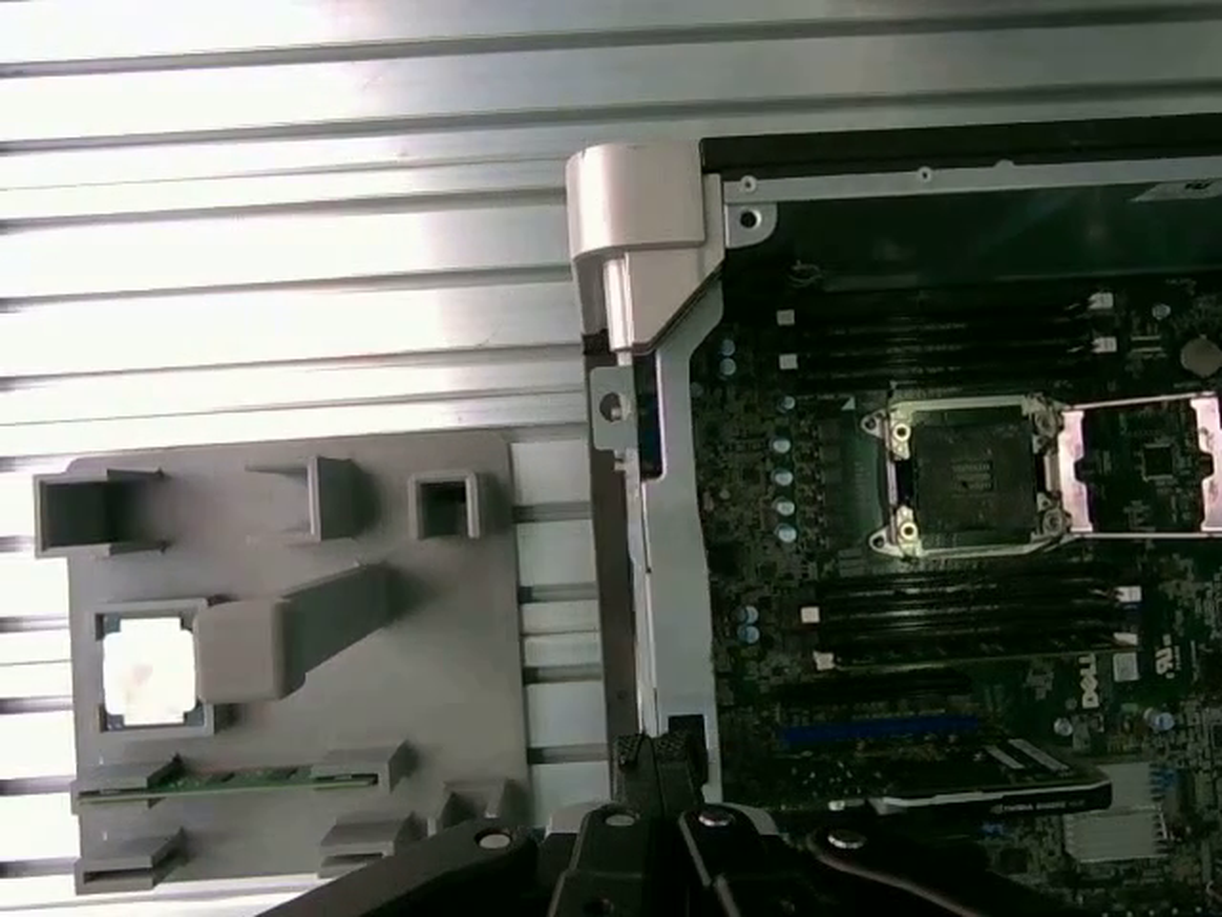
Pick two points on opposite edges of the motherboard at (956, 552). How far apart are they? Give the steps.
Real span: about 26.0 cm
Edges: (956, 289), (956, 841)
Apparent span = 841 - 289 = 552 px
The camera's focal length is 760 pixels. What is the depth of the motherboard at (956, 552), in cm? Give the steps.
Distance = focal length * real span / apparent span = 760 * 26.0 / 552 = 35.8 cm
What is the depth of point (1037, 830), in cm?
35.6
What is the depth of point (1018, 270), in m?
0.344
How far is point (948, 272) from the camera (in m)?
0.341
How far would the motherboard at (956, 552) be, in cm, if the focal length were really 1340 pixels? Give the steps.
Distance = focal length * real span / apparent span = 1340 * 26.0 / 552 = 63.1 cm
